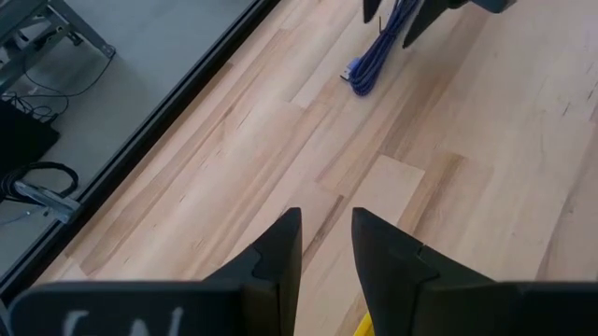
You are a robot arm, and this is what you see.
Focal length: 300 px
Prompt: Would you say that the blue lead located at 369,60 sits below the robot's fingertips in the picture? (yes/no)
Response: no

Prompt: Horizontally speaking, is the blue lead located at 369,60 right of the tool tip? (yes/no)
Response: yes

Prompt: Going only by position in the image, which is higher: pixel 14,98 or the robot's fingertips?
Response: pixel 14,98

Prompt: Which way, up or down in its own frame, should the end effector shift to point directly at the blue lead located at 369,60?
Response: up

